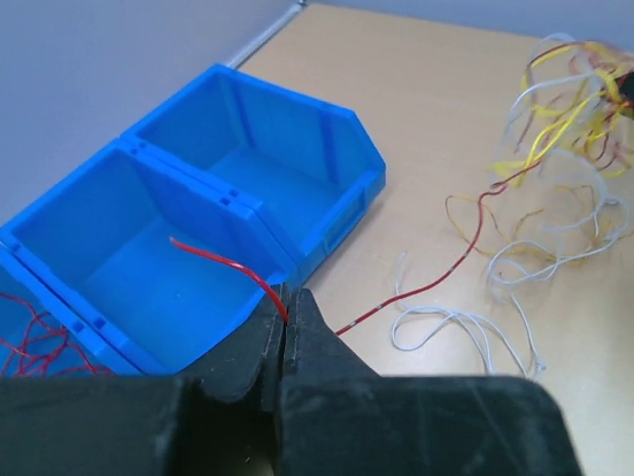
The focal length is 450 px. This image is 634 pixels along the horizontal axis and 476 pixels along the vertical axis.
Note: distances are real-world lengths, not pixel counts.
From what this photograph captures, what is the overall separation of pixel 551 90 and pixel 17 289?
67.3cm

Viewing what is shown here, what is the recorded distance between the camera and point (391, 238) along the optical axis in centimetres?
48.4

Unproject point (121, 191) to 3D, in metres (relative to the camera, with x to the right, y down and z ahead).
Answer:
(-0.215, -0.051, 0.488)

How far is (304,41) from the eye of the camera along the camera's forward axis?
0.76 meters

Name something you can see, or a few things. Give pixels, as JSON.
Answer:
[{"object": "red cable", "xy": [402, 296]}]

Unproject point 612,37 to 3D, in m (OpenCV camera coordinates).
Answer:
(0.420, -0.285, 0.645)

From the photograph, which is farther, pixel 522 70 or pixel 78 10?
pixel 522 70

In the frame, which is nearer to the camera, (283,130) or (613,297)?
(613,297)

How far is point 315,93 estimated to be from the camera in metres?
0.66

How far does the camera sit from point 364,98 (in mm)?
641

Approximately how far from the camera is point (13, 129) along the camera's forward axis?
50.2 cm

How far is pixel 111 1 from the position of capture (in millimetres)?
549

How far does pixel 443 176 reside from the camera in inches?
20.81

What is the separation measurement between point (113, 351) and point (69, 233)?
0.669 ft

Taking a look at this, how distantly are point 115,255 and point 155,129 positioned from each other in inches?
5.99

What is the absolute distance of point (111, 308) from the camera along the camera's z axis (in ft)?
1.54

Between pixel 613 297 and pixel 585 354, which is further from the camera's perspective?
pixel 613 297

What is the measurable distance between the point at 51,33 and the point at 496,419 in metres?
0.62
